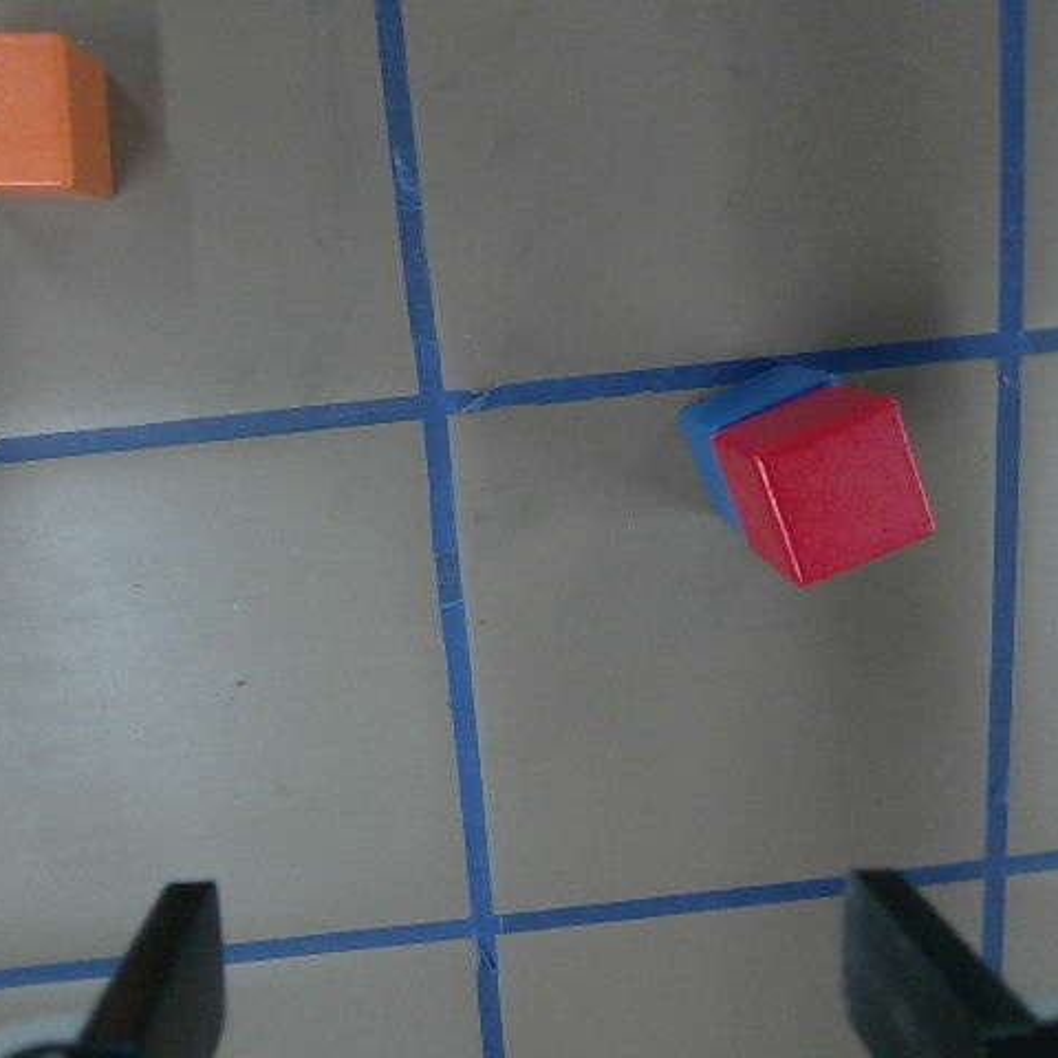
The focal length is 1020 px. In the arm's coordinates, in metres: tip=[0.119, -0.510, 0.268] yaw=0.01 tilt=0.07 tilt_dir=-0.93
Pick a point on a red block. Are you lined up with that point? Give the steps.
Red block: pixel (821, 472)
Spot straight below the gripper: (457, 569)
Offset right in the image ≈ 0.114 m
Offset up in the image ≈ 0.047 m
Image right, in the arm's axes = (cos(yaw), sin(yaw)) = (cos(0.01), sin(0.01)) = (1.000, 0.010)
Image up, in the arm's axes = (-sin(yaw), cos(yaw)) = (-0.010, 1.000)
Move = offset right × image right + offset up × image up = 0.114 × (1.000, 0.010) + 0.047 × (-0.010, 1.000) = (0.114, 0.048) m
New position = tip + move = (0.119, -0.510) + (0.114, 0.048) = (0.233, -0.462) m
Length of the move = √(0.114² + 0.048²) = 0.124 m
Lined up (within 0.02 m)? 0.124 ≥ 0.02, so no
